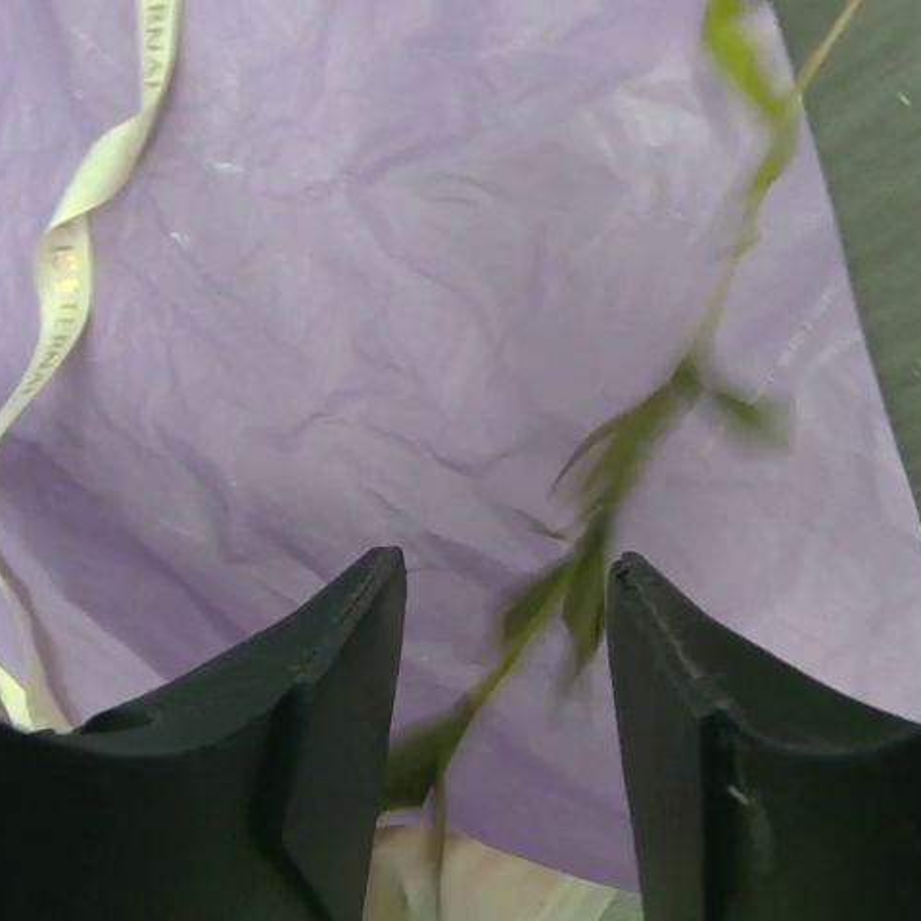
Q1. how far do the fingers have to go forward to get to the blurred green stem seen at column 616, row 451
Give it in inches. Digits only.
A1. 4

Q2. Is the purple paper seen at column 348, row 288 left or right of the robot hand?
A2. left

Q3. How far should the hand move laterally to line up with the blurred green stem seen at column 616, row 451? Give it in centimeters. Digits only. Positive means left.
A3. -3

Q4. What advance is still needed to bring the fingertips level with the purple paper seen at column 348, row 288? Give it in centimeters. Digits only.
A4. 17

